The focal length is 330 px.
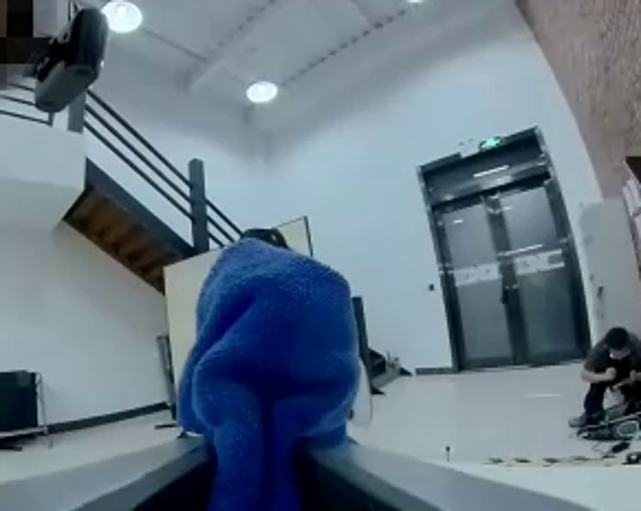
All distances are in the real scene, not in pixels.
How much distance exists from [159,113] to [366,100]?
11.874ft

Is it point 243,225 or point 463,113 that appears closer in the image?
point 463,113

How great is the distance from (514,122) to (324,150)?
3184mm

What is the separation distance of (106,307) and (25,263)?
118.4 centimetres

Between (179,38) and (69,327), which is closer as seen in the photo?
(69,327)

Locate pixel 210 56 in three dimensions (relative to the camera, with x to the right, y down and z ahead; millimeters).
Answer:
(-1878, -3677, 5393)

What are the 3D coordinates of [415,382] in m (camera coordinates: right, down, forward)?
(1.367, 1.752, 4.500)

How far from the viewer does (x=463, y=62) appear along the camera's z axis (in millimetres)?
4896

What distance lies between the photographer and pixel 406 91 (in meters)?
5.384

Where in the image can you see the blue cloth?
(263, 448)

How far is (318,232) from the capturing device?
6033mm

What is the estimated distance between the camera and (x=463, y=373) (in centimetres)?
462.5

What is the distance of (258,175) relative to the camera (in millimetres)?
6835

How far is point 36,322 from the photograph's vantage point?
2.953 m

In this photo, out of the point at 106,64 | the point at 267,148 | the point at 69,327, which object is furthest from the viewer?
the point at 267,148

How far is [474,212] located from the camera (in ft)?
15.930

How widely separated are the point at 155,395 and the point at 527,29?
303.90 inches

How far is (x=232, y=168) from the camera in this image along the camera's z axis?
6247mm
